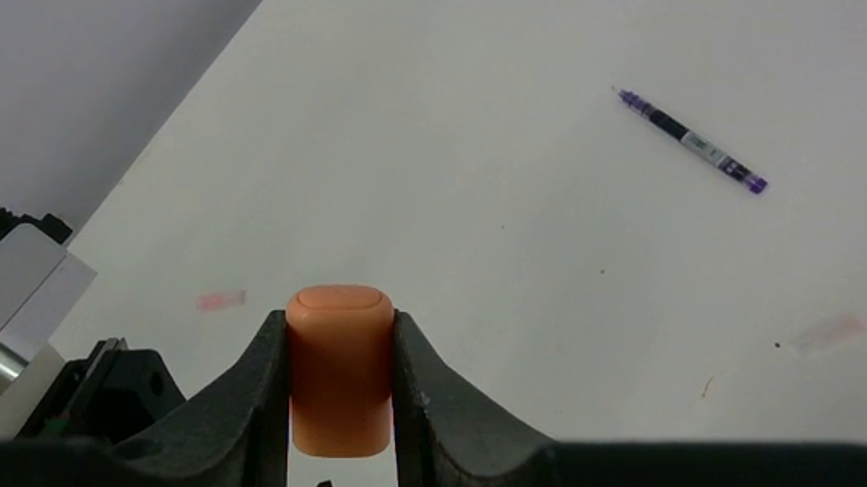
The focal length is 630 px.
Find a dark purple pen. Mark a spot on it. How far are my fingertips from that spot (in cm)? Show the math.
Where the fingertips would meet: pixel (342, 329), depth ≈ 14.9 cm
Dark purple pen: pixel (697, 143), depth ≈ 41.1 cm
Forward = object depth − fingertip depth = 41.1 − 14.9 = 26.2 cm
Right of the fingertips ≈ 23.1 cm
Down from the fingertips ≈ -8.5 cm
Straight-line distance = √(forward² + right² + down²) = √(26.2² + 23.1² + (-8.5)²) = 35.9 cm
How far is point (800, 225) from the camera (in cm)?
37.5
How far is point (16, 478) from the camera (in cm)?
3.4
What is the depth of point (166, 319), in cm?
53.5
